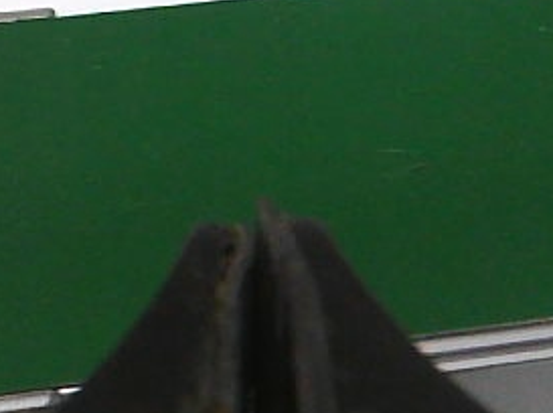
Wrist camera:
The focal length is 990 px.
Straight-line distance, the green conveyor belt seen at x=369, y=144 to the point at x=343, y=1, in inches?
Around 2.8 in.
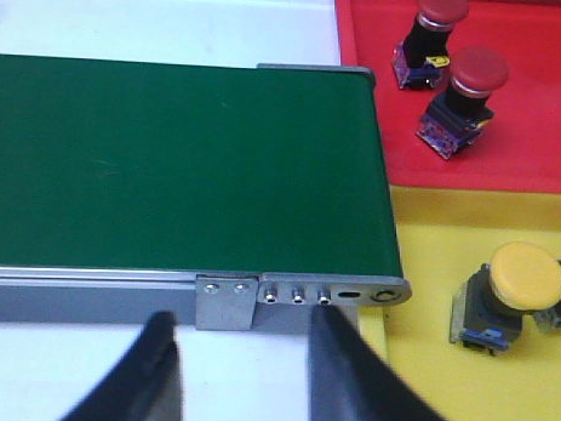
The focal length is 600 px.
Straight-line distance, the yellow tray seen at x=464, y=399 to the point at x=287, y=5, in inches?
Around 14.1 in.
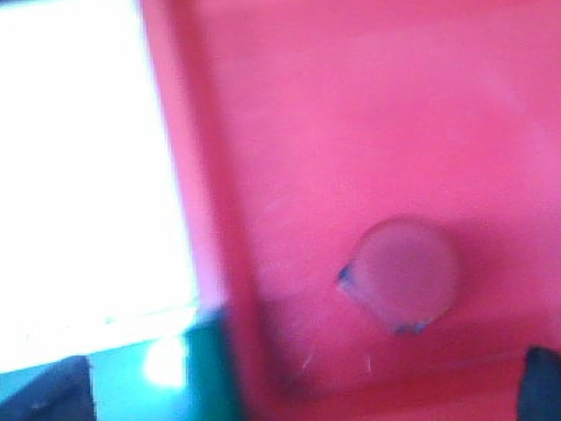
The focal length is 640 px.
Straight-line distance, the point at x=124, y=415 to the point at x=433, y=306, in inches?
Around 4.4 in.
